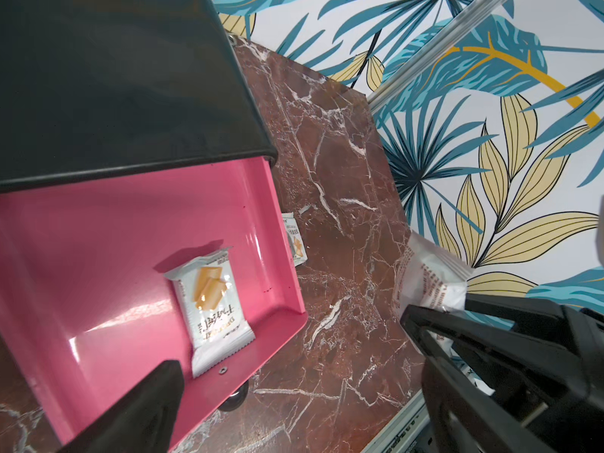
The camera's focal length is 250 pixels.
Depth to the point at (447, 147), please. Give it in inches. No need to be exact. Tell me briefly.
=> Somewhere near 26 inches.
depth from camera for the point at (190, 238)
Give it in inches. No need to be exact. Tell me briefly.
=> It's about 8 inches away.
Distance of the point at (7, 165) from the lens in inches? No need to be exact. Tell me briefly.
=> Approximately 4 inches.
does the point at (543, 242) exceed 50 inches in distance from the camera
=> No.
Taking depth into account, what's the distance between the point at (256, 147) and the point at (190, 238) in inches? No need to be exact. Tell me briefly.
=> Straight line: 3 inches.
